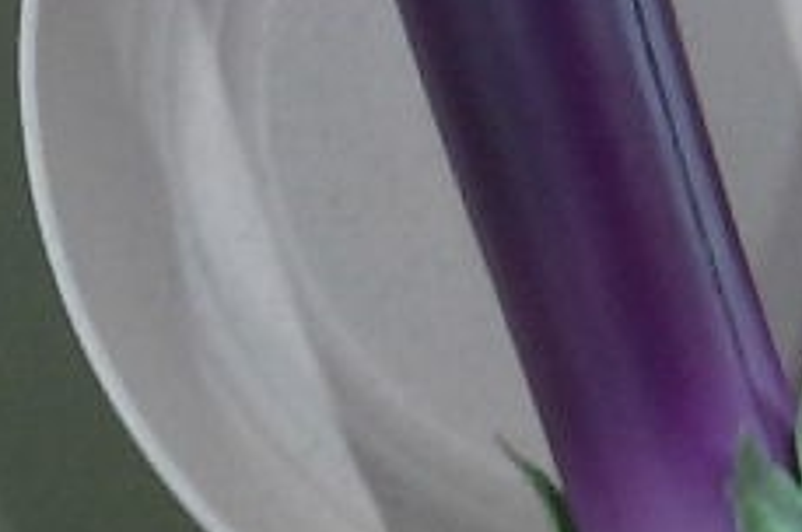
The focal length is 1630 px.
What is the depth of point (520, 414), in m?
0.28
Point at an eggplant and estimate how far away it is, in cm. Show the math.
Position in the image: (691, 509)
Endpoints: (461, 190), (702, 127)
Span in the image = √((702 − 461)² + (190 − 127)²) = 249 px
True span ≈ 3.6 cm
Depth = focal length × true span ÷ span in the image = 1630 × 3.6 ÷ 249 = 23.6 cm
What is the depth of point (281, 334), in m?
0.28
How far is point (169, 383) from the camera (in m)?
0.27
